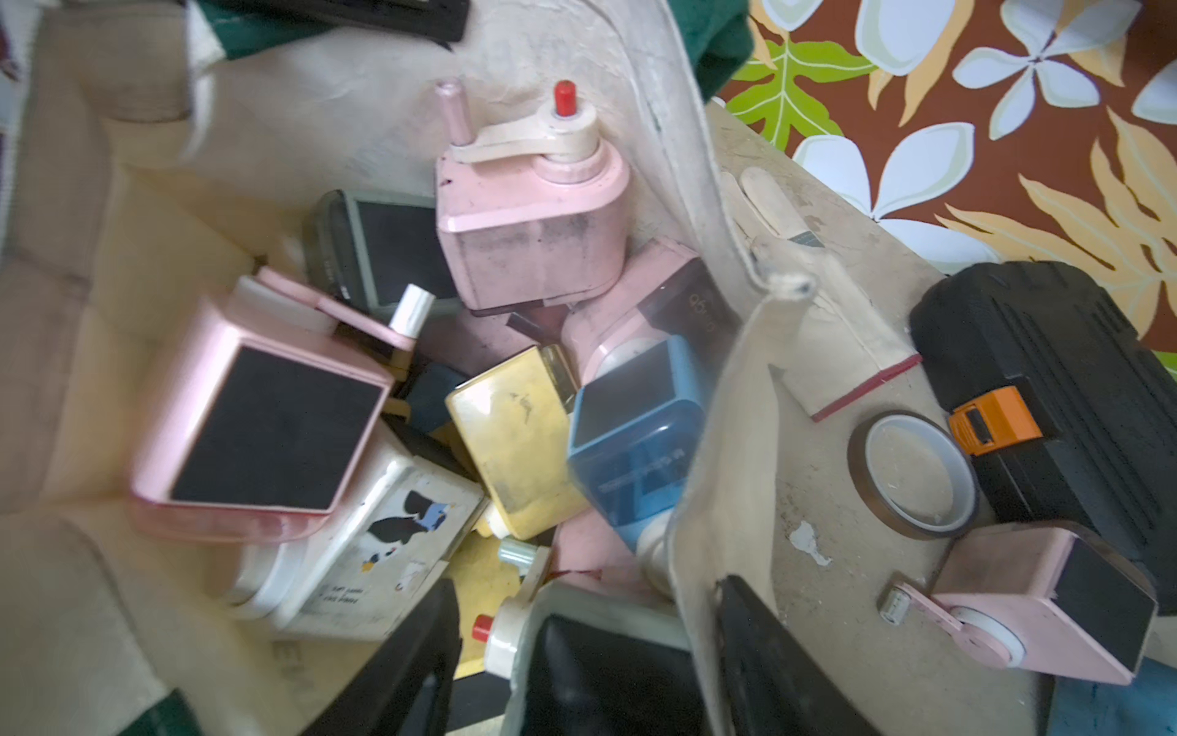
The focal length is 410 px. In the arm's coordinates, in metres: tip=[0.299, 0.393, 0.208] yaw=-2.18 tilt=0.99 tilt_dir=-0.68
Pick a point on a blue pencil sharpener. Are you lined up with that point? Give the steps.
Blue pencil sharpener: pixel (639, 412)
Where the gripper would land if it went straight down: (578, 606)
Error right in the picture ≈ 0.022 m
Error up in the picture ≈ 0.058 m
Picture right, in the arm's axes = (cos(yaw), sin(yaw)) = (cos(-2.18), sin(-2.18)) = (-0.572, -0.820)
Picture up, in the arm's axes = (-sin(yaw), cos(yaw)) = (0.820, -0.572)
Move = error right · picture right + error up · picture up = 0.022 · (-0.572, -0.820) + 0.058 · (0.820, -0.572) = (0.035, -0.051) m
Target = tip + move = (0.299, 0.393) + (0.035, -0.051) = (0.334, 0.342) m
Length of the move = √(0.035² + (-0.051)²) = 0.062 m
Lined up (within 0.02 m)? 0.062 ≥ 0.02, so no
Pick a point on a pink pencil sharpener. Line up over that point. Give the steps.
Pink pencil sharpener: pixel (533, 180)
Where the gripper would land if it went straight down: (578, 606)
Error right in the picture ≈ -0.023 m
Error up in the picture ≈ 0.146 m
Picture right, in the arm's axes = (cos(yaw), sin(yaw)) = (cos(-2.18), sin(-2.18)) = (-0.572, -0.820)
Picture up, in the arm's axes = (-sin(yaw), cos(yaw)) = (0.820, -0.572)
Move = error right · picture right + error up · picture up = -0.023 · (-0.572, -0.820) + 0.146 · (0.820, -0.572) = (0.133, -0.065) m
Target = tip + move = (0.299, 0.393) + (0.133, -0.065) = (0.432, 0.328) m
Length of the move = √(0.133² + (-0.065)²) = 0.148 m
Already lined up (within 0.02 m)? 0.148 ≥ 0.02, so no
